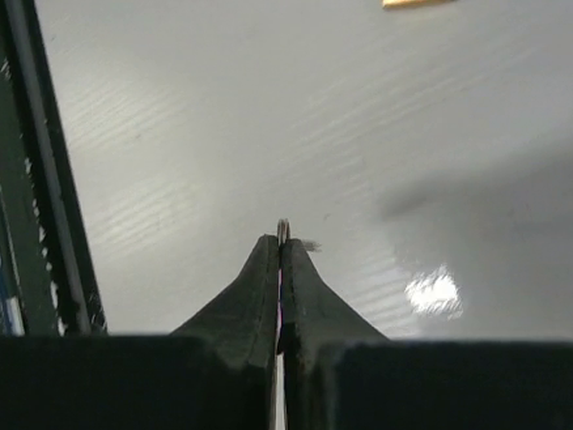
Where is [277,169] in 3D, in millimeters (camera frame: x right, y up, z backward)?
(-4, 21, -239)

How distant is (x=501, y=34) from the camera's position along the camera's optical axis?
0.18 metres

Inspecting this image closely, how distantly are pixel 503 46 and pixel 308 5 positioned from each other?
8.8cm

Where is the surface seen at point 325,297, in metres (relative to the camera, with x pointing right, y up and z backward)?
(0.007, -0.016, -0.099)

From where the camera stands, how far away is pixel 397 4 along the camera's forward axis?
0.19m

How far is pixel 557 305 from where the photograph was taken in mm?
178

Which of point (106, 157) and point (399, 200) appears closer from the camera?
point (399, 200)

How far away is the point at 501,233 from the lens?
0.19 metres

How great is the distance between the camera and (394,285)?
210mm

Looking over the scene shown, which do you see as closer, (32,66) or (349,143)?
(349,143)

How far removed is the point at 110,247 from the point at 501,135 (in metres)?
0.23

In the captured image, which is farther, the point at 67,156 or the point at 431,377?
the point at 67,156

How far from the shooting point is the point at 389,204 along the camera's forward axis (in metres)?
0.21

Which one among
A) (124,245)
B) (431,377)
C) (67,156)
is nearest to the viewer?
(431,377)

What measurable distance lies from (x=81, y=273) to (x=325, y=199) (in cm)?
19.6

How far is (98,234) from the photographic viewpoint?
1.030ft

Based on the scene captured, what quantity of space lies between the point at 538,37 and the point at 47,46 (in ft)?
0.99

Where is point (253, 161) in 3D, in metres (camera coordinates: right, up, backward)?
(-0.016, 0.026, -0.246)

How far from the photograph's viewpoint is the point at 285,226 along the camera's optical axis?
0.24 metres

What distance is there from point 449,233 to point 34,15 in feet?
1.06

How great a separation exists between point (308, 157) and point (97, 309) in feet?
0.62

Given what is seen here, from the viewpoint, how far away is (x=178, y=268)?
10.91 inches

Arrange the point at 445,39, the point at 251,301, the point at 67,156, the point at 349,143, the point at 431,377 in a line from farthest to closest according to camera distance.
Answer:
the point at 67,156 → the point at 349,143 → the point at 445,39 → the point at 251,301 → the point at 431,377
